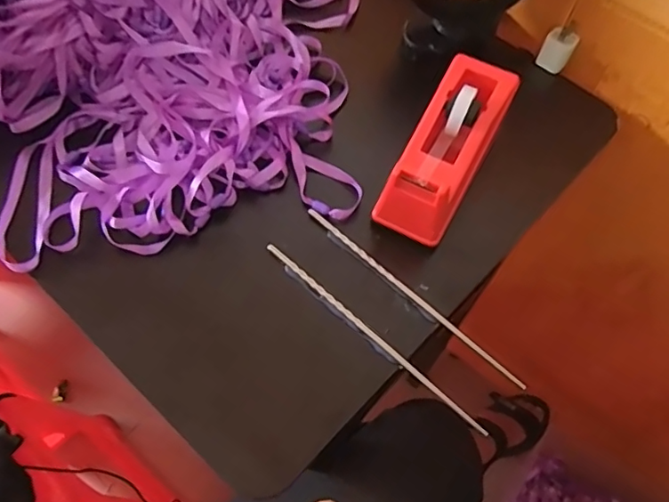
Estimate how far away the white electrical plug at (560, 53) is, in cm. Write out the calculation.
Endpoints: (568, 29), (545, 70)
Physical size ≈ 4.7 cm
Apparent size = √((568 − 545)² + (70 − 29)²) = 47 px
Focal length ≈ 540 px
Distance from the camera = focal length × physical size ÷ apparent size = 540 × 4.7 ÷ 47 = 54.0 cm
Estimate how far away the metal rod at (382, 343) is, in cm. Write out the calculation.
Endpoints: (267, 246), (486, 436)
Physical size ≈ 22.5 cm
Apparent size = √((486 − 267)² + (436 − 246)²) = 290 px
Distance from the camera = focal length × physical size ÷ apparent size = 540 × 22.5 ÷ 290 = 41.9 cm
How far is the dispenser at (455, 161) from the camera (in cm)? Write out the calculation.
Endpoints: (490, 64), (401, 234)
Physical size ≈ 15.9 cm
Apparent size = √((490 − 401)² + (234 − 64)²) = 192 px
Distance from the camera = focal length × physical size ÷ apparent size = 540 × 15.9 ÷ 192 = 44.7 cm
